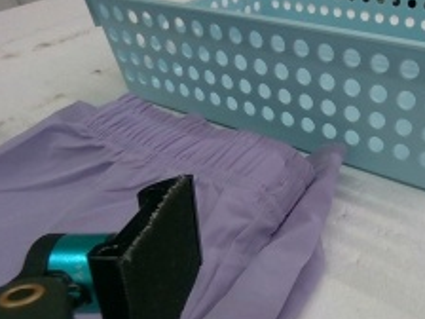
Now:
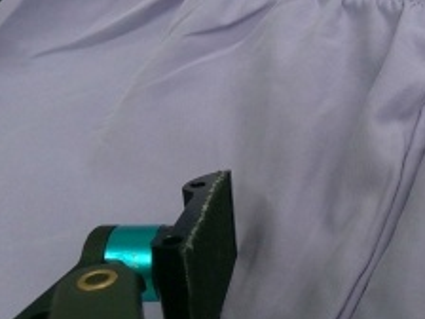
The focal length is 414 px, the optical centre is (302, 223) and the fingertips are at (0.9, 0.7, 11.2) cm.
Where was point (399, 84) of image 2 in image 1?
[215, 226]
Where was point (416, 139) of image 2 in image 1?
[227, 258]
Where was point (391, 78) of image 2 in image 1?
[211, 223]
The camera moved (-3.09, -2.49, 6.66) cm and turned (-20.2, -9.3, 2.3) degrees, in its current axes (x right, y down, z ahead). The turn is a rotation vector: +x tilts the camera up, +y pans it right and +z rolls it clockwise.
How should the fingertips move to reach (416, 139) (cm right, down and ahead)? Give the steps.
In image 1: (227, 258)
Lens distortion: small
With the camera's turn undone = (227, 258) rotated by (20.2, 9.3, -2.3) degrees = (293, 111)
Disparity in x = 293 − 416 = -123 px
Pixels from centre = 293 − 302 = -9 px
Depth = (focal length × move right − pixels from centre × move ahead) ÷ disparity = (414 × (-3.09) − (-9) × 6.66) ÷ (-123) = (-1279.26 − (-59.94)) ÷ (-123) = -1219.32 ÷ (-123) = 9.9 cm
Right of the camera = (x − centre x) × depth ÷ focal length = (416 − 302) × 9.9 ÷ 414 = 2.7 cm
Down from the camera = (y − centre y) × depth ÷ focal length = (139 − 223) × 9.9 ÷ 414 = -2.0 cm
Offset = (right, down, depth) − fingertips = (2.7, -2.0, 9.9) − (0.9, 0.7, 11.2) = (1.8, -2.7, -1.3) cm
Is that point where the fingertips would close? no
